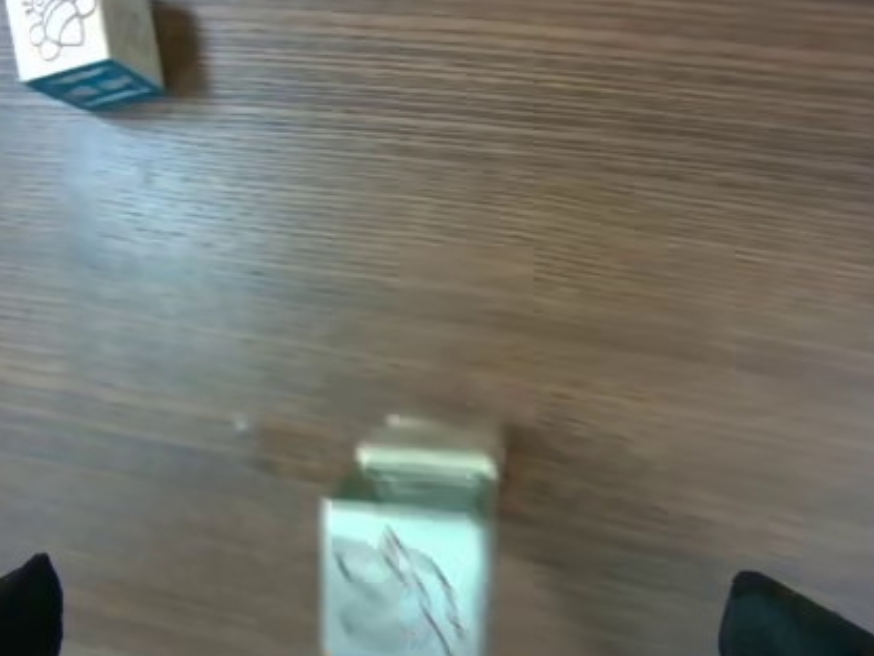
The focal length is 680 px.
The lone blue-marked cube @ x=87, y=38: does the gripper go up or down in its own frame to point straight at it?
up
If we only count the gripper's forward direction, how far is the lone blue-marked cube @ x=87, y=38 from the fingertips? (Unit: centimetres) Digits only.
13.6
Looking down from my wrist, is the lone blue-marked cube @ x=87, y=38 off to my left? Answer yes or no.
Yes
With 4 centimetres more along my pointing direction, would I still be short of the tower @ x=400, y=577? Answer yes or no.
No
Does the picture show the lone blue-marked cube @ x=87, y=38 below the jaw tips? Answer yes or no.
No
